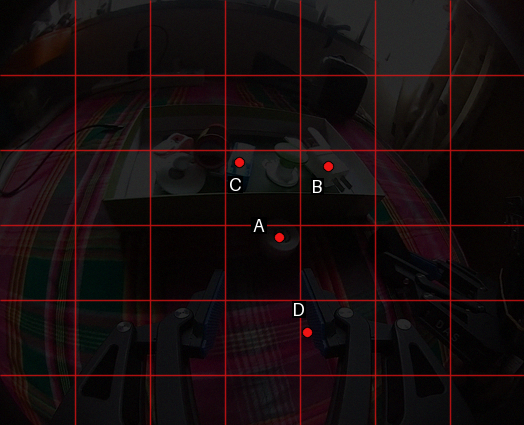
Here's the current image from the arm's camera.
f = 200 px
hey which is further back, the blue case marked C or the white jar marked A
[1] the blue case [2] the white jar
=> [1] the blue case
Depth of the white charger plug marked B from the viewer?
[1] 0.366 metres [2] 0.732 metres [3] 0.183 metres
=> [3] 0.183 metres
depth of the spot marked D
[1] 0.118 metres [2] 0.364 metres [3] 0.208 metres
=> [1] 0.118 metres
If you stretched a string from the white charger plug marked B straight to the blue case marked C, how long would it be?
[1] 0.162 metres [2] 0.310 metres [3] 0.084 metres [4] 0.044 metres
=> [3] 0.084 metres
